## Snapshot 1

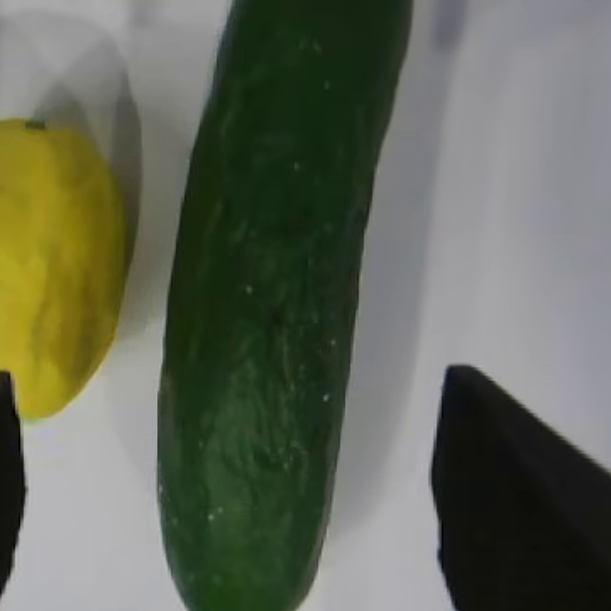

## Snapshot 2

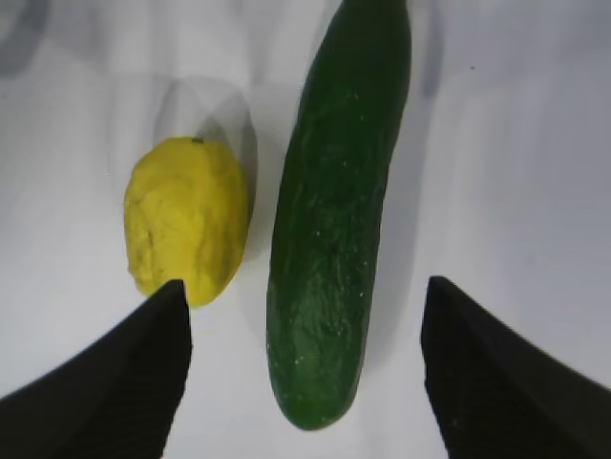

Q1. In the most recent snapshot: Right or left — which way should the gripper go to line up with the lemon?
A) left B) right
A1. A) left

